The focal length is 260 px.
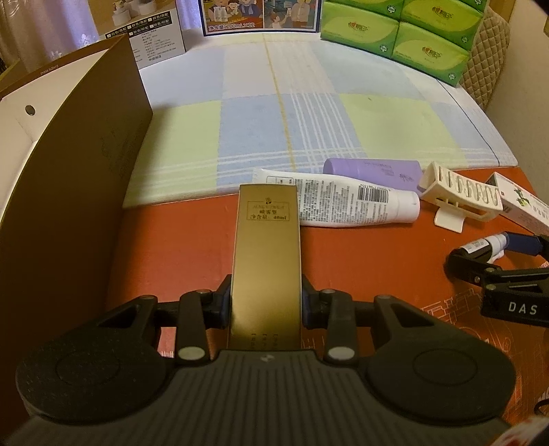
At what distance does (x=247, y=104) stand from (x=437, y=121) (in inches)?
10.09

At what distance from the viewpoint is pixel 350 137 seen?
0.254 metres

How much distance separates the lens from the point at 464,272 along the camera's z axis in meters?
0.157

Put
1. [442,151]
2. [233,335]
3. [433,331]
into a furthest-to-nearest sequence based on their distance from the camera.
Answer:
[442,151] > [233,335] > [433,331]

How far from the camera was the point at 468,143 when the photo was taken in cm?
25.7

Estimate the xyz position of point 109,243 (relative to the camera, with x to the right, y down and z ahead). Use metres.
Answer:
(-0.137, 0.022, 0.192)

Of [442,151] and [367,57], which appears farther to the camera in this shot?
[367,57]

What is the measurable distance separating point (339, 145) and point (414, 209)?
0.103m

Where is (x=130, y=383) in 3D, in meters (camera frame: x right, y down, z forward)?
(-0.033, 0.039, 0.045)

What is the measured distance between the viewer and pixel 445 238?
196 millimetres

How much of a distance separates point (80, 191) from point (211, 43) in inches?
14.79

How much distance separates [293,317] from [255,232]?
1.90 inches

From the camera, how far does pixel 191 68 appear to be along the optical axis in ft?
1.093

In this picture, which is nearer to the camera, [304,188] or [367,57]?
[304,188]

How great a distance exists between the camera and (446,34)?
25.2 cm

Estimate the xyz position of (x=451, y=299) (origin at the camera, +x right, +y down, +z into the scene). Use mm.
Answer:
(157, 69, 170)

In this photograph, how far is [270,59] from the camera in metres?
0.337

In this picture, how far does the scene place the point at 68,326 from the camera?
0.121 m

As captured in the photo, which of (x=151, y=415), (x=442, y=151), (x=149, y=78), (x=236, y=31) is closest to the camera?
(x=151, y=415)

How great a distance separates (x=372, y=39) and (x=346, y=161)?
0.307 meters

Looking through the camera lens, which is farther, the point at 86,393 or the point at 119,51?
the point at 119,51

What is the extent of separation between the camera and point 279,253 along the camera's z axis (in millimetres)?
129

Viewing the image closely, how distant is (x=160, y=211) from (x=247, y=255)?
0.125m
